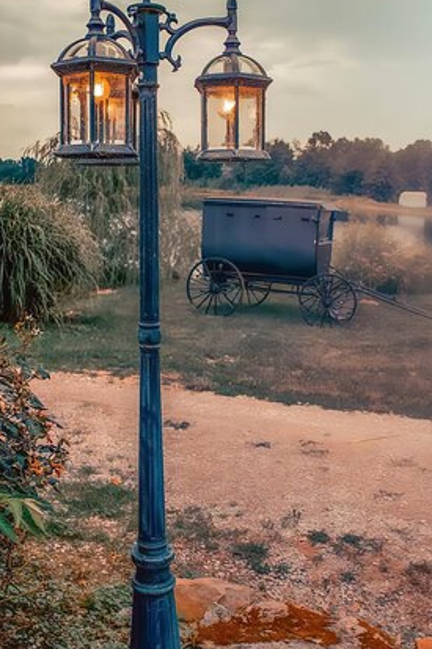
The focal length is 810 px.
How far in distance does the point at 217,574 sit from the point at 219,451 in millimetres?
2134

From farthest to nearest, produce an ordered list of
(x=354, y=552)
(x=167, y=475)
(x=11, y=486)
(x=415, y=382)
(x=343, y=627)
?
1. (x=415, y=382)
2. (x=167, y=475)
3. (x=354, y=552)
4. (x=343, y=627)
5. (x=11, y=486)

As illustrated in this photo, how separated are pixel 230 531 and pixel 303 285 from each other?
8.22 m

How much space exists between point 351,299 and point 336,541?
10.7 metres

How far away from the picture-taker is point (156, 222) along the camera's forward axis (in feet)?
9.76

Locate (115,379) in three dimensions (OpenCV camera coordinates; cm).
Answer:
(-112, 61, 893)

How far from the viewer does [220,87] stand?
339 centimetres

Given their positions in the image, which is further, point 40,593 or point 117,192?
point 117,192

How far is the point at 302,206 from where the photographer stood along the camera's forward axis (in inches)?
506

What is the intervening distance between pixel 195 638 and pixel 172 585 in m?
0.70

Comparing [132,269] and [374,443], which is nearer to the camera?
[374,443]

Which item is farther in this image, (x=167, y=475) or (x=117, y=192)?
(x=117, y=192)

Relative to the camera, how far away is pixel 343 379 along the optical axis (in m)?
9.35

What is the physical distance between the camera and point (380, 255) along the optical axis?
56.0ft

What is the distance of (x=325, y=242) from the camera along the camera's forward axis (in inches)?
530

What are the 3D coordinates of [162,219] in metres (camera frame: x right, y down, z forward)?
(-1.16, -2.28, 17.42)

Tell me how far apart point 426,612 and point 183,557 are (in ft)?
4.50

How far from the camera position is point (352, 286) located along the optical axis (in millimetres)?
13204

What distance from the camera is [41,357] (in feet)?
32.1

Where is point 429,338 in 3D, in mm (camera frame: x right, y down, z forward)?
(3191, 209, 12192)

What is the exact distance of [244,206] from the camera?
13306 millimetres

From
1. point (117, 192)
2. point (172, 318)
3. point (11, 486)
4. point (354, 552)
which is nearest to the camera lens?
point (11, 486)

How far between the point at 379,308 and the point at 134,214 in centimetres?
518
